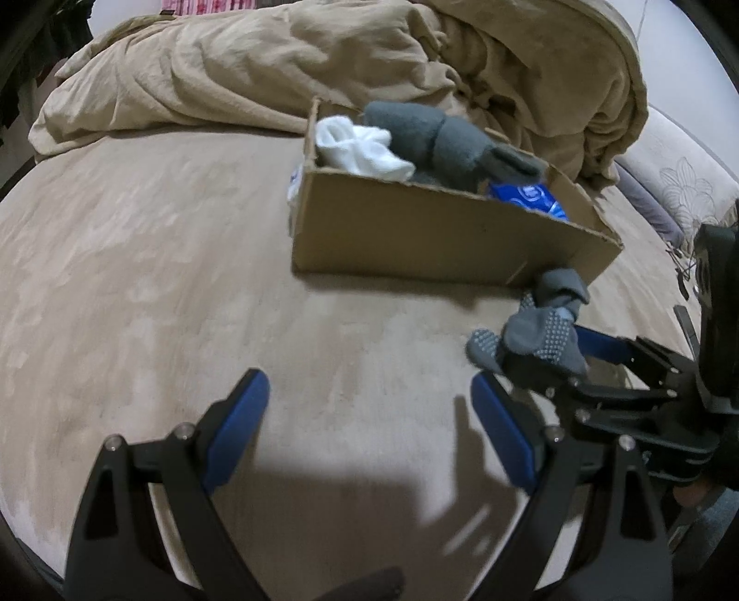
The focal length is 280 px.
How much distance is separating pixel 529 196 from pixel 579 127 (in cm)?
28.2

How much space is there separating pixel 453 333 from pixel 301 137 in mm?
267

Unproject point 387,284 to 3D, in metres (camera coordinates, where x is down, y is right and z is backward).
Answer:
(-0.009, 0.012, -0.163)

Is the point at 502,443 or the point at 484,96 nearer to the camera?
the point at 502,443

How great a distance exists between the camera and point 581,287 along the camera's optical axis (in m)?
0.16

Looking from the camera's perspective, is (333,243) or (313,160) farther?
(333,243)

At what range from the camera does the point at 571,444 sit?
0.06m

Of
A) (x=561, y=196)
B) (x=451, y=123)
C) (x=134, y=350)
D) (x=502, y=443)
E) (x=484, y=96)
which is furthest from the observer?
(x=484, y=96)

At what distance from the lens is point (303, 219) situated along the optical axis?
12.2 centimetres

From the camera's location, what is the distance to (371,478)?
100 millimetres

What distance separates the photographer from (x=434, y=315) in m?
0.16

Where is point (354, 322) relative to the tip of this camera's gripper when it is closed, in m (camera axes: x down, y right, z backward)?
(-0.023, -0.006, -0.012)

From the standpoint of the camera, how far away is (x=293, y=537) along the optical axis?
0.08 metres

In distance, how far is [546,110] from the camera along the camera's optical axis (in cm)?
27.3

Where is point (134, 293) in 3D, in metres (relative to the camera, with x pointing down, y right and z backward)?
(-0.003, -0.131, -0.120)

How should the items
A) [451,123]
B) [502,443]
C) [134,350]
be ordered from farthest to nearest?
[451,123] → [134,350] → [502,443]

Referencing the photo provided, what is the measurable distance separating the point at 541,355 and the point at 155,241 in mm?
241

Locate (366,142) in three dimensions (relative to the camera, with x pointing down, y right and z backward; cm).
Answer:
(-8.2, -0.1, -13.2)

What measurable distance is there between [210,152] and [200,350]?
0.23m

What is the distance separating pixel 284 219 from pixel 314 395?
120 millimetres

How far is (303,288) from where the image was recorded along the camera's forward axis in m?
0.15

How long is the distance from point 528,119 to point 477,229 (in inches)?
12.82

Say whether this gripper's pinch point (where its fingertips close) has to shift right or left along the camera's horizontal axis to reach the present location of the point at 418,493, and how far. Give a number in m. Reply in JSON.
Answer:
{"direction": "right", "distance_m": 0.022}

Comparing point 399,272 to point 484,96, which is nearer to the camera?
point 399,272

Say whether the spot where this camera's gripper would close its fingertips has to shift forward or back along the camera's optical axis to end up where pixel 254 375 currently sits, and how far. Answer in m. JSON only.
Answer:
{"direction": "back", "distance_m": 0.028}

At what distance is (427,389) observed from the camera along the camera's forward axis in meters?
0.13

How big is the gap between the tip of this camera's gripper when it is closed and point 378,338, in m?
0.02
